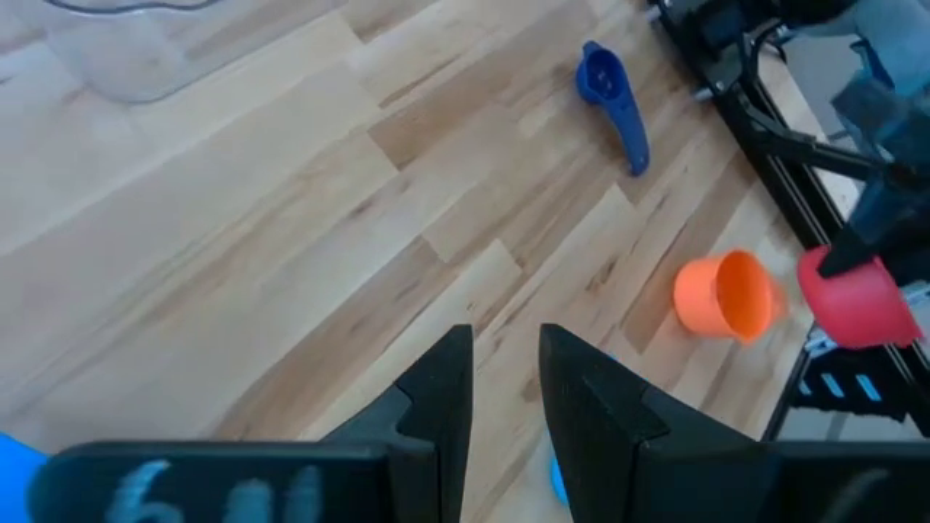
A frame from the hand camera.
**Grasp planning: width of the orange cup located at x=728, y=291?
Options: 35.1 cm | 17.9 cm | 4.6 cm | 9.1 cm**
9.1 cm

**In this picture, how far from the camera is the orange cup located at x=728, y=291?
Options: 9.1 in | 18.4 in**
18.4 in

